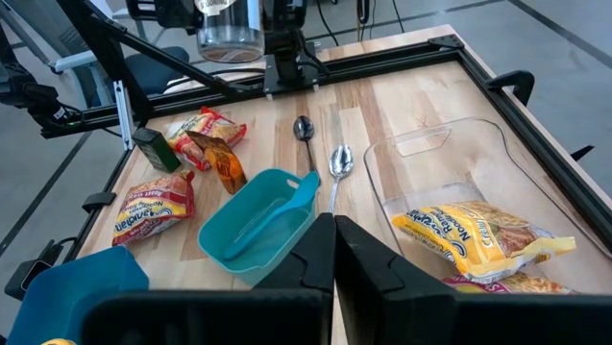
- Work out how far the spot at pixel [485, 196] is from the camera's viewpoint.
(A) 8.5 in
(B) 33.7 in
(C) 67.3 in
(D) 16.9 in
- (D) 16.9 in
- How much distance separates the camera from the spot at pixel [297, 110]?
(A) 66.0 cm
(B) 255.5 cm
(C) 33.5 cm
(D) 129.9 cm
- (A) 66.0 cm
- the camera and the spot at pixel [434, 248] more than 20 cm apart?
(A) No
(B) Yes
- (B) Yes
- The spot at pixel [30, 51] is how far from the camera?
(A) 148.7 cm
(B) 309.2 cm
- (B) 309.2 cm
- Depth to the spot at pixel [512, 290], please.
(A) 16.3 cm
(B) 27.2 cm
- (B) 27.2 cm
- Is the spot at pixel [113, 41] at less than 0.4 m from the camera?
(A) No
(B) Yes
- (A) No
